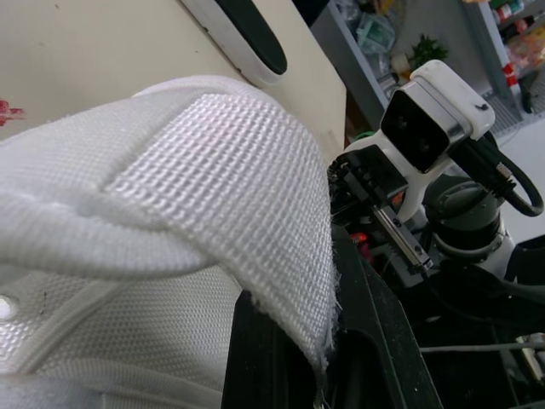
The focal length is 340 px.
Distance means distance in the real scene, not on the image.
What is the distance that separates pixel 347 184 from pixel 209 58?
17.7cm

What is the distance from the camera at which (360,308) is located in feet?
0.198

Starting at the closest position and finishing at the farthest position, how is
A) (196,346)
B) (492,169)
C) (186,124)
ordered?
(186,124) < (196,346) < (492,169)

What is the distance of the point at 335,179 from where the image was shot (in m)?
0.199

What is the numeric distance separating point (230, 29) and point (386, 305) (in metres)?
0.297

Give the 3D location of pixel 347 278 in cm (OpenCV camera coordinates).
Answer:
(1.4, 1.4, 6.5)

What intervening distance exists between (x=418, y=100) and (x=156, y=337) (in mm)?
154

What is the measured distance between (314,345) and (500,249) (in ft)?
1.066

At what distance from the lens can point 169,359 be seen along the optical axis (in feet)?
0.284

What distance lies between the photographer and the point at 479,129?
0.156 meters

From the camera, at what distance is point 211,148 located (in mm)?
56

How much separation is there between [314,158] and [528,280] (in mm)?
325

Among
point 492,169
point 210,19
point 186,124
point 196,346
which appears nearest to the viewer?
point 186,124

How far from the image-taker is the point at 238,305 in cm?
6.2

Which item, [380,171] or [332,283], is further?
[380,171]

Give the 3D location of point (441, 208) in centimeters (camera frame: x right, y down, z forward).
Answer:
(14.6, 0.3, 28.8)

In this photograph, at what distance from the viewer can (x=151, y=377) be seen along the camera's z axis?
0.081m

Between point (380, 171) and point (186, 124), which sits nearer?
point (186, 124)

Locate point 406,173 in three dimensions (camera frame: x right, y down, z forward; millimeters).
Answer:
(78, -18, 195)

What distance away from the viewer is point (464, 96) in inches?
6.26

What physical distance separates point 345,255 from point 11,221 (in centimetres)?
5.9

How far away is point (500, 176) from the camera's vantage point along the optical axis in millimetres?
165
